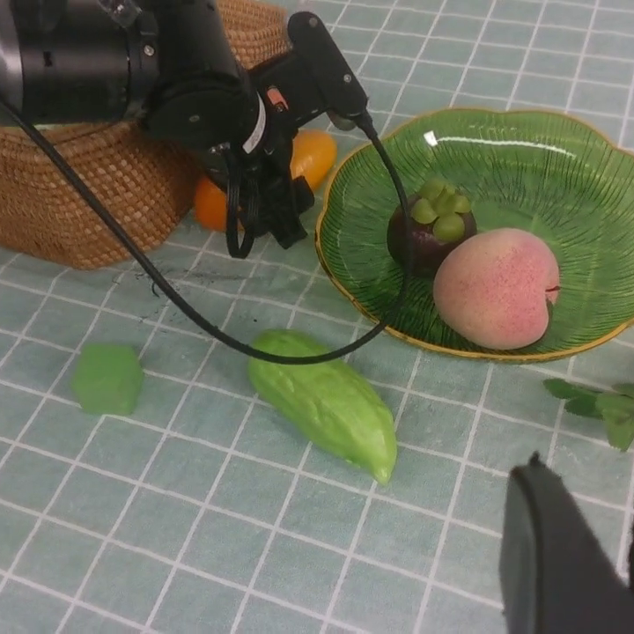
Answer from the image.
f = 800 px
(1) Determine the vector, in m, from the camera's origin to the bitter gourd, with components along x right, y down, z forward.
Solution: 0.022, 0.040, 0.493
